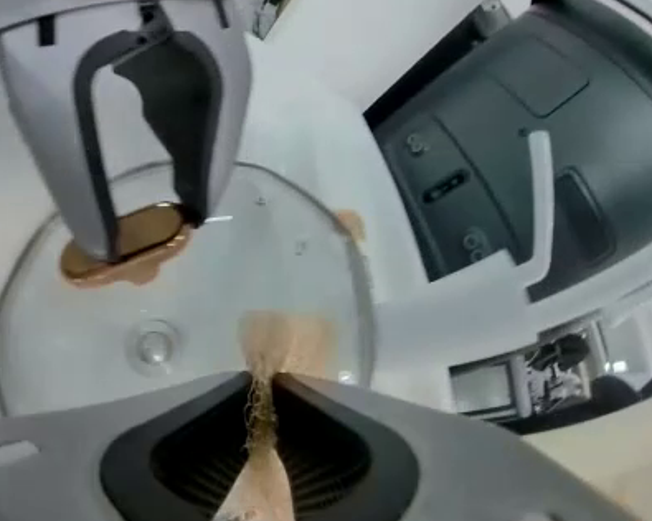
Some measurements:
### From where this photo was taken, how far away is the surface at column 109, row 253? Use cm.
Depth: 8.2 centimeters.

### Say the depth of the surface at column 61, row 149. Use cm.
4.9 centimeters, roughly.

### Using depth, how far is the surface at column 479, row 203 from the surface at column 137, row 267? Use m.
That's roughly 0.443 meters.

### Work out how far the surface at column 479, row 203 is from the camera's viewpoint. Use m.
Estimated at 0.374 meters.

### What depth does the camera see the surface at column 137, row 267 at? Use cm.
The depth is 10.0 centimeters.

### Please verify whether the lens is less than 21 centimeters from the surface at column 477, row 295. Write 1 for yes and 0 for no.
1

